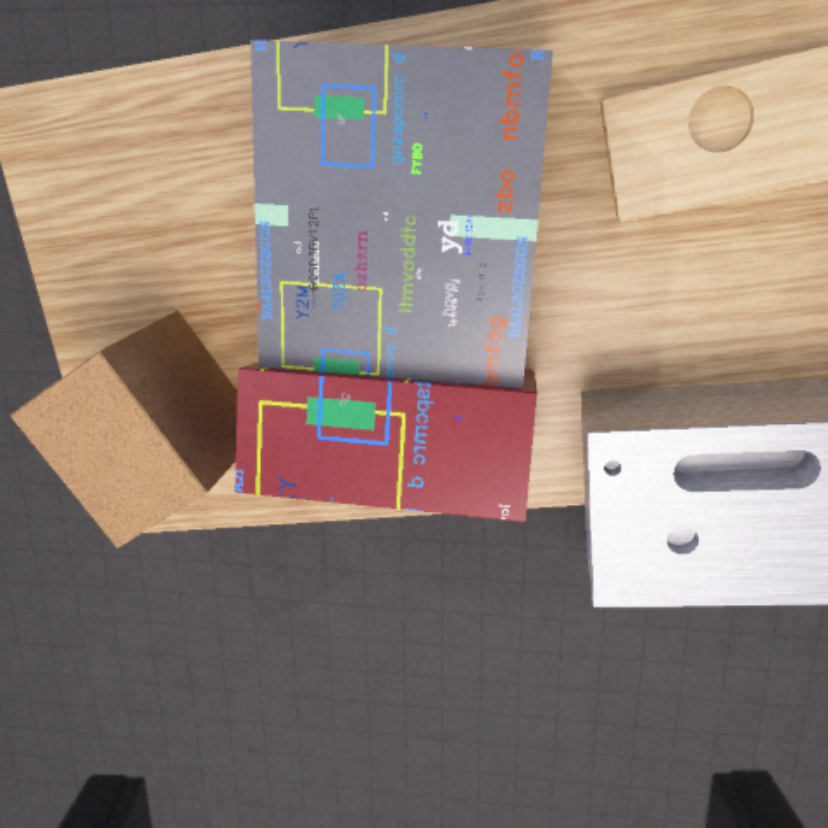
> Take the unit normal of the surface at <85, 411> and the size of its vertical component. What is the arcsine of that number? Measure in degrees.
90
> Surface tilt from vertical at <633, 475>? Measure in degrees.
90
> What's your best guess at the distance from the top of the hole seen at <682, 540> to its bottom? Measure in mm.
8
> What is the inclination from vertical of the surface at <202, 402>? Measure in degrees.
0
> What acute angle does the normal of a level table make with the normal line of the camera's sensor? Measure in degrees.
21
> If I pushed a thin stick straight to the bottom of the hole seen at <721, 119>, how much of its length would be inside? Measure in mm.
6
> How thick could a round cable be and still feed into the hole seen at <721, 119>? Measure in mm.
23
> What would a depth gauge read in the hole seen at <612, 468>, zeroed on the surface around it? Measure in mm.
7
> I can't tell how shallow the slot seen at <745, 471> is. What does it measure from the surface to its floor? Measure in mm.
19
